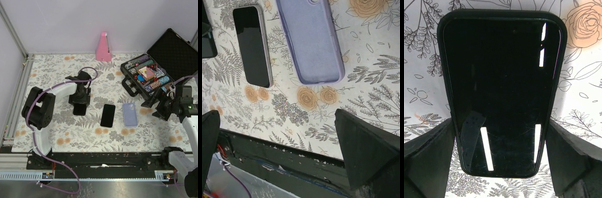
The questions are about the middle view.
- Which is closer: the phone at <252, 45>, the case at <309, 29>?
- Closer: the case
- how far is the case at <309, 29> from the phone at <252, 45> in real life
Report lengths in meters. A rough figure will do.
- About 0.12m.
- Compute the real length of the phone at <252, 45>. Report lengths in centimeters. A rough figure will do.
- 15cm, roughly.
